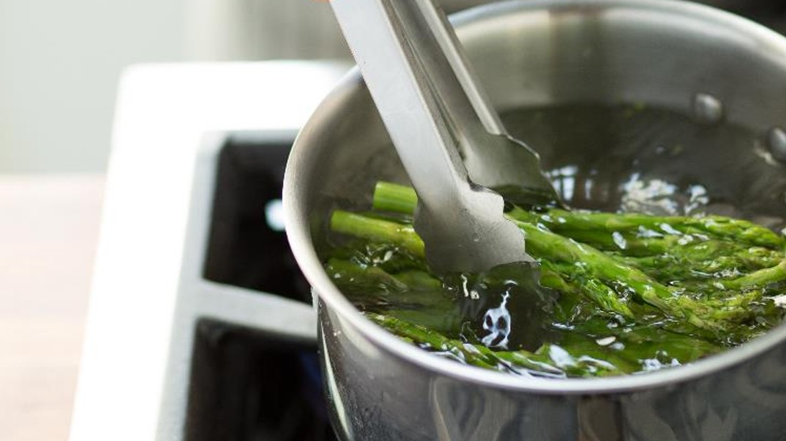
the asparagus spear seen at column 605, row 221 camera depth - 24.7 inches
true distance the metal tongs seen at column 426, row 100 to the asparagus spear seen at column 605, row 221 - 3.2 inches
the metal tongs seen at column 426, row 100 distance to camera - 23.0 inches
